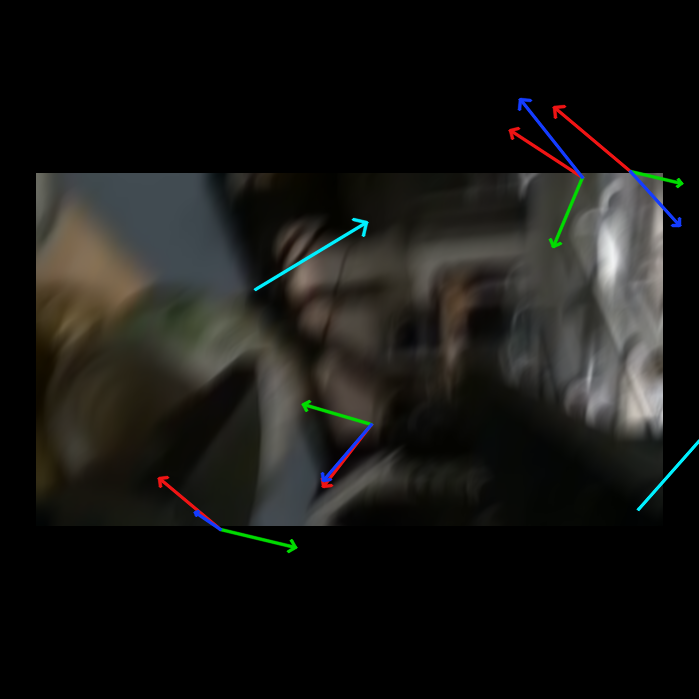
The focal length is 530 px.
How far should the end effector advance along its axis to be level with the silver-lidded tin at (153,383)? The approach depth from the fingertips to the silver-lidded tin at (153,383) is about 4.2cm.
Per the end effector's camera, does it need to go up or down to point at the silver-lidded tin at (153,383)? To aim directly at the silver-lidded tin at (153,383), the end effector must shift, in its own camera frame, down.
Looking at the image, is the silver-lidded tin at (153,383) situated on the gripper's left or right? Compared with the jaws, the silver-lidded tin at (153,383) is off to the left.
